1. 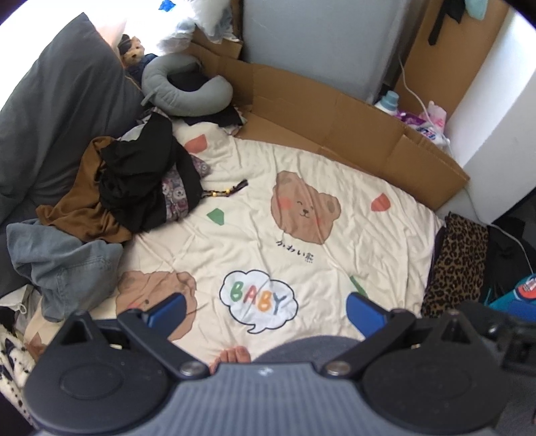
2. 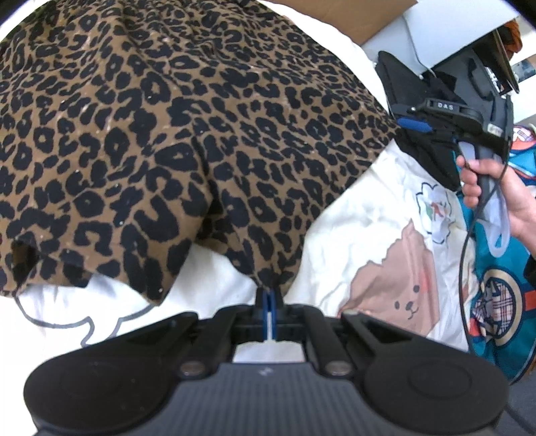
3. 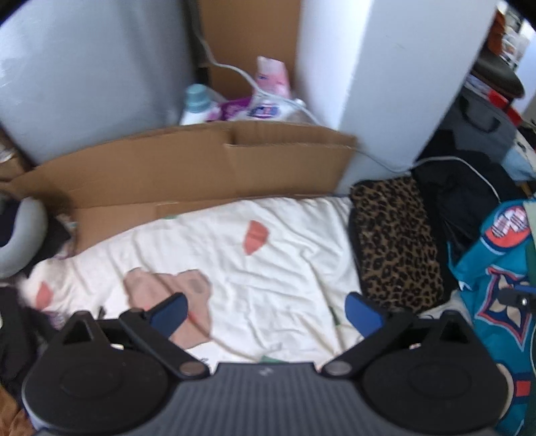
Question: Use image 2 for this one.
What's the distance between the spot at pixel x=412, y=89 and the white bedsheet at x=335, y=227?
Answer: About 40.6 centimetres

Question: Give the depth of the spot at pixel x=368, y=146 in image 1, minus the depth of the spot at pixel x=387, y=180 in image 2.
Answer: 37.3 centimetres

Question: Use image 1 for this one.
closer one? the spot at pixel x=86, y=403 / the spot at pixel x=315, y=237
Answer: The spot at pixel x=86, y=403

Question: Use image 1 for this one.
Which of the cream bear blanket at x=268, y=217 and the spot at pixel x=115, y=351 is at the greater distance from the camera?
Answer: The cream bear blanket at x=268, y=217

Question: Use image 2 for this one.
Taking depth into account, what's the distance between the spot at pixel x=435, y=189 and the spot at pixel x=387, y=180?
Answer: About 13.0 centimetres

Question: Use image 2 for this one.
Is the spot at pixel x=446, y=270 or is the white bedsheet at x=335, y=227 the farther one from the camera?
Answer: The spot at pixel x=446, y=270

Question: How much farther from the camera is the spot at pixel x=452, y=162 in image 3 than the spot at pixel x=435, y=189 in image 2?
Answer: 21.0 centimetres

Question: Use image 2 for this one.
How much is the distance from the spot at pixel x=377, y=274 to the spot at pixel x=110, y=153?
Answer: About 28.6 centimetres

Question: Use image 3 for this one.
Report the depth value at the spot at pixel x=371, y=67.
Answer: About 29.1 centimetres

